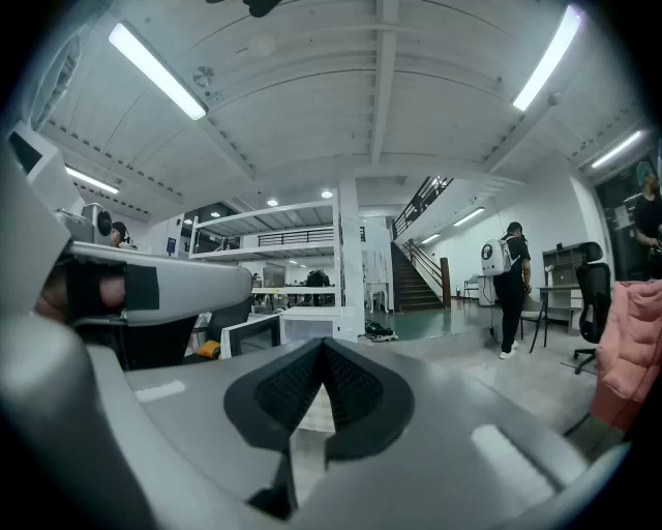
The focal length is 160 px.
Which is the far one, the point at (319,121) or the point at (281,179)?
The point at (281,179) is further away.

How much is the distance from the point at (358,299) to the point at (198,198)? Answer in centimetres.
They're about 356 centimeters apart.

In the actual world, the point at (288,144) is how far from the point at (281,179)? Answer in centimetres.
approx 54 centimeters

How far does the point at (319,121) sit from the point at (413,169)? Answer in centimetres.
I'd say 142 centimeters.

depth from camera for the point at (238,127)
Answer in centimetres.
Estimated at 139 centimeters.

Has the point at (413,169) got more than 80 centimeters of space between it and the camera? (Y/N)
Y

Is the point at (198,198) nearer the camera than the point at (358,299), or is it the reverse?
Should be the point at (358,299).

What depth would a depth sensor at the camera report for the point at (288,144)? Answer in centimetres.
Roughly 178 centimeters.

